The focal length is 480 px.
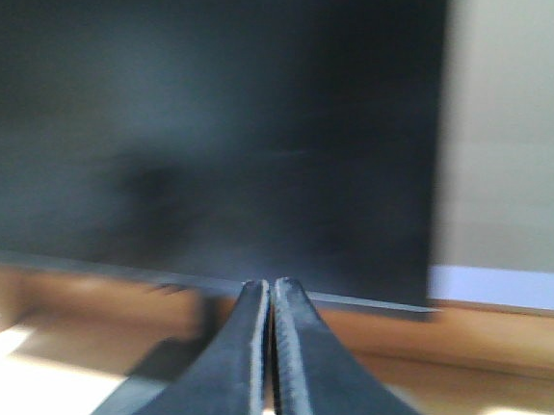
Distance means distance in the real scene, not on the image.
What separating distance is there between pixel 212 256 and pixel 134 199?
4.00 inches

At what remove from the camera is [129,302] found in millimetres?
745

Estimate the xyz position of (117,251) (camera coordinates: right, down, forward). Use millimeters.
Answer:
(-174, 48, 515)

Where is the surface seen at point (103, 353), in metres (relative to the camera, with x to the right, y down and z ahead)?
(-0.242, 0.205, 0.667)

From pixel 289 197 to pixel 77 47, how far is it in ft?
0.851

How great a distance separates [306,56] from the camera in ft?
1.326

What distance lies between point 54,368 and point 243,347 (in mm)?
655

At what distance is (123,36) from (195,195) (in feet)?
0.547

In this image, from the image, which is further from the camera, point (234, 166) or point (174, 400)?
point (234, 166)

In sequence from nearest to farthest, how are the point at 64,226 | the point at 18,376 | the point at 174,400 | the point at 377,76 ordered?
the point at 174,400 < the point at 377,76 < the point at 64,226 < the point at 18,376

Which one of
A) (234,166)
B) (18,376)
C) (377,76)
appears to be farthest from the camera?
(18,376)

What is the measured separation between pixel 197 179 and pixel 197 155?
0.024m

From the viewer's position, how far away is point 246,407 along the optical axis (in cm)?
6.6

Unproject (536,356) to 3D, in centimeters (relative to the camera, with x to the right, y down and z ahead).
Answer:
(31.8, 18.4, 59.4)

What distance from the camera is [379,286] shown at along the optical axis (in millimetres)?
442

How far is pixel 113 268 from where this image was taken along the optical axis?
1.713 ft

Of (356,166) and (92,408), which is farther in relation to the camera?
(92,408)

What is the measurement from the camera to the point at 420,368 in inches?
24.09

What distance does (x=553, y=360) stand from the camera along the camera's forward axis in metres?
0.588

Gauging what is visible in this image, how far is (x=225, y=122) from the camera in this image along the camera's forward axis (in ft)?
1.442

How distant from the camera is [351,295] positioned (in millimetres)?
452

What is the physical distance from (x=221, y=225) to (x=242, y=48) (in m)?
0.170

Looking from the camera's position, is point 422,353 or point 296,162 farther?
point 422,353
